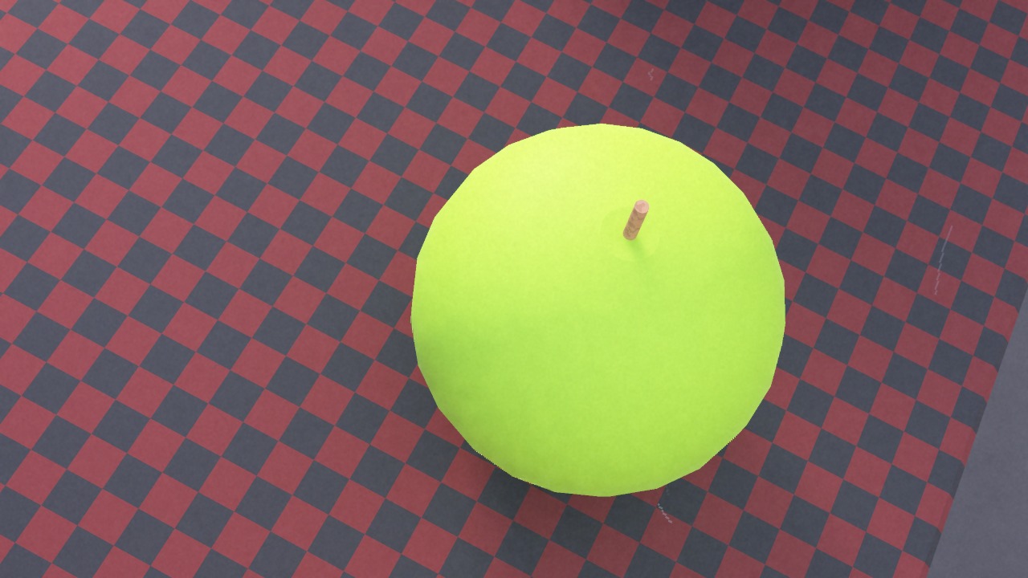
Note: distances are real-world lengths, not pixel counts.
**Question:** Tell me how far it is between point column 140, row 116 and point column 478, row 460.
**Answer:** 114 mm

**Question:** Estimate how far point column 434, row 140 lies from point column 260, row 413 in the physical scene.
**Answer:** 78 mm

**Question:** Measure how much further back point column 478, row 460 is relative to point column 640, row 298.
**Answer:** 53 mm

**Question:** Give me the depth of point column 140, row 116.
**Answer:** 285 mm

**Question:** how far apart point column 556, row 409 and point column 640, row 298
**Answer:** 24 mm

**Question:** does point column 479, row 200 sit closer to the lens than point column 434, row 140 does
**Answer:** yes

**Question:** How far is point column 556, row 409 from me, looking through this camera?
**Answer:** 210 mm

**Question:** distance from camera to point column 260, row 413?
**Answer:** 259 mm

